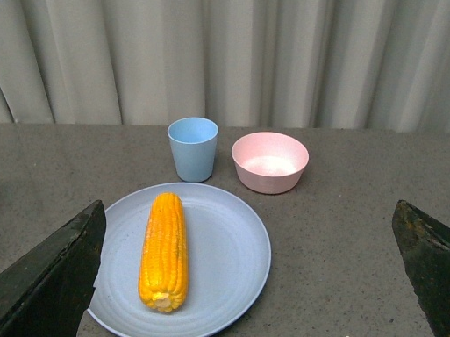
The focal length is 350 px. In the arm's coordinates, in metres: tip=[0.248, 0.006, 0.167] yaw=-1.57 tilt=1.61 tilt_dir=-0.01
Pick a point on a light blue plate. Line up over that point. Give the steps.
Light blue plate: at (229, 253)
Spot straight below the gripper: below the picture
Error right in the picture ≈ 0.004 m
Error up in the picture ≈ 0.230 m
Picture right, in the arm's axes = (cos(yaw), sin(yaw)) = (cos(-1.57), sin(-1.57)) = (0.001, -1.000)
Picture up, in the arm's axes = (-sin(yaw), cos(yaw)) = (1.000, 0.001)
Move = error right * picture right + error up * picture up = 0.004 * (0.001, -1.000) + 0.230 * (1.000, 0.001) = (0.230, -0.004) m
Target = tip + move = (0.248, 0.006) + (0.230, -0.004) = (0.478, 0.002) m
Distance to move = sqrt(0.230^2 + (-0.004)^2) = 0.230 m
Lined up already (within 0.02 m)? 0.230 >= 0.02, so no
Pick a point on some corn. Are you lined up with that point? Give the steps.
Corn: at (163, 273)
Spot straight below the gripper: below the picture
Error right in the picture ≈ -0.064 m
Error up in the picture ≈ 0.167 m
Picture right, in the arm's axes = (cos(yaw), sin(yaw)) = (cos(-1.57), sin(-1.57)) = (0.001, -1.000)
Picture up, in the arm's axes = (-sin(yaw), cos(yaw)) = (1.000, 0.001)
Move = error right * picture right + error up * picture up = -0.064 * (0.001, -1.000) + 0.167 * (1.000, 0.001) = (0.167, 0.064) m
Target = tip + move = (0.248, 0.006) + (0.167, 0.064) = (0.415, 0.070) m
Distance to move = sqrt(0.167^2 + 0.064^2) = 0.179 m
Lined up (within 0.02 m)? 0.179 >= 0.02, so no
